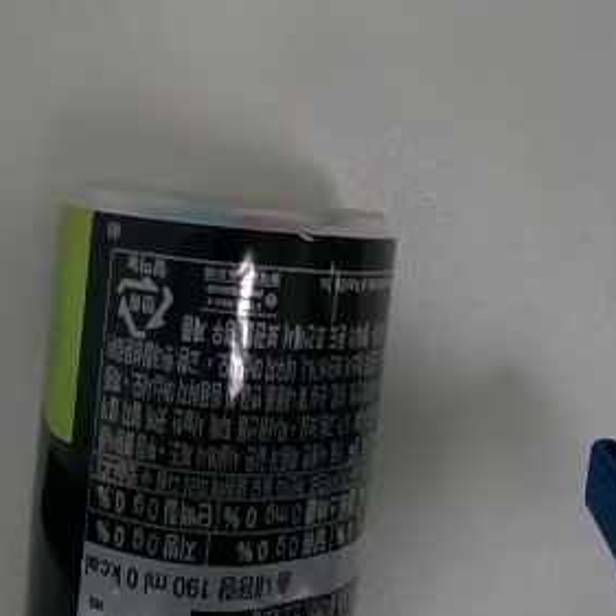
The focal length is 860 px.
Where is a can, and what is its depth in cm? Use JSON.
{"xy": [207, 424], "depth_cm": 11.3}
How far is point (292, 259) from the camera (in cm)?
11.4
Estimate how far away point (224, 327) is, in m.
0.113
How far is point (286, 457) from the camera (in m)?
0.116
